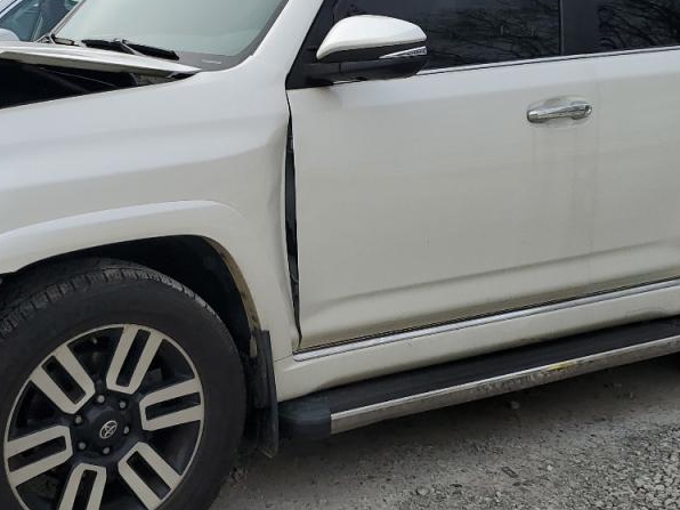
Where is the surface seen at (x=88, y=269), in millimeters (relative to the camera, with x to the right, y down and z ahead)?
(-693, 41, 2957)

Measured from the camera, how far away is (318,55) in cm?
319

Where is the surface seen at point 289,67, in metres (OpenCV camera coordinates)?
(-0.15, -0.56, 3.26)

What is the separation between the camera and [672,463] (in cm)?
397

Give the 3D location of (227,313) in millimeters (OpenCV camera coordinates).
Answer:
(-350, 180, 3364)

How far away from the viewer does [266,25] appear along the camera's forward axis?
335 centimetres

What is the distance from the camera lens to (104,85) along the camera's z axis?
307cm

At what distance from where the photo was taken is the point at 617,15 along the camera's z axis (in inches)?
159

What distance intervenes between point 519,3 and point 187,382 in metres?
1.78

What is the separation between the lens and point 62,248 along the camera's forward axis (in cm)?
284

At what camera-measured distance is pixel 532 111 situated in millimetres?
3700

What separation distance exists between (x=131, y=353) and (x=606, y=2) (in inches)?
86.5

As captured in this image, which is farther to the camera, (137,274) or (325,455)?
(325,455)

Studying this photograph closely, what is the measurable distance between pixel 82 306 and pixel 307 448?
1.45 meters

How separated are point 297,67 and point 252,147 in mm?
300

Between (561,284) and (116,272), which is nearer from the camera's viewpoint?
(116,272)

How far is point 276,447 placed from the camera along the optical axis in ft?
11.0

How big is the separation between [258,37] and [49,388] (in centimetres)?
124

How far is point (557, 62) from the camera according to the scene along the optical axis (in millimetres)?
3818

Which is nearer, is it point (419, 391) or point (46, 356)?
point (46, 356)

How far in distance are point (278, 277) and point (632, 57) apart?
5.41ft
